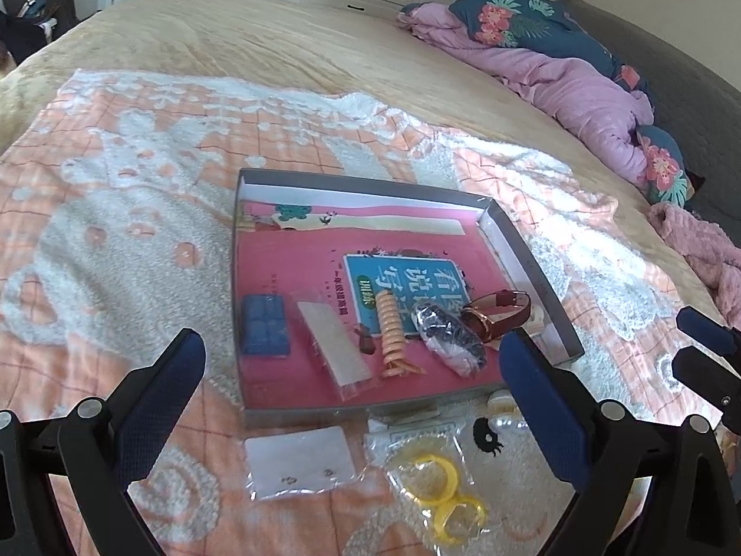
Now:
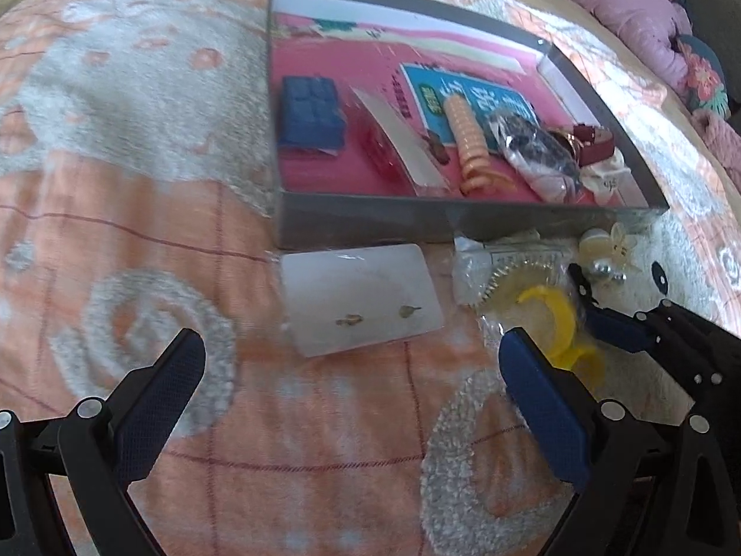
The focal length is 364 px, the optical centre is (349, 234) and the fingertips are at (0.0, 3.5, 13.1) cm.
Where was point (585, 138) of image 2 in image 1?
[506, 304]
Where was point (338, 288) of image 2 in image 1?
[282, 461]
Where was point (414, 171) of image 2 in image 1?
[340, 376]
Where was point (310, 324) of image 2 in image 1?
[265, 481]
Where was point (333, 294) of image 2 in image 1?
[279, 464]
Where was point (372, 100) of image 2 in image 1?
[314, 308]
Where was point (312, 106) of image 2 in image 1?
[265, 326]
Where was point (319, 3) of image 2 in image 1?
[279, 191]
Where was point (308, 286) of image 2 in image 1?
[263, 460]
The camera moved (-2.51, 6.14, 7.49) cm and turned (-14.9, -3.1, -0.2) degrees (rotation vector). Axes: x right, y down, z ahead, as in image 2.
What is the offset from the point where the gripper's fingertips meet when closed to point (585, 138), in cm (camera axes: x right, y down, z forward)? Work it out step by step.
In image 1: (506, 304)
Lens distortion: too large to triangulate
Depth by eye ≈ 24.6 cm
Right of the camera ≈ 19.3 cm
Down from the camera ≈ -7.9 cm
From the fingertips = (right, down, depth) - fingertips = (19.3, -7.9, 24.6) - (0.0, 3.5, 13.1) = (19.3, -11.4, 11.5) cm
Between the fingers? no
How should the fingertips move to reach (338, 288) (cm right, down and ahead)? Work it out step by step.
In image 1: (282, 461)
Lens distortion: too large to triangulate
Depth by eye ≈ 13.7 cm
Right of the camera = (x - centre x) * depth / focal length = (338 - 349) * 13.7 / 364 = -0.4 cm
Down from the camera = (y - centre y) * depth / focal length = (288 - 234) * 13.7 / 364 = 2.0 cm
From the fingertips = (right, down, depth) - fingertips = (-0.4, 2.0, 13.7) - (0.0, 3.5, 13.1) = (-0.4, -1.5, 0.6) cm
Between the fingers? maybe
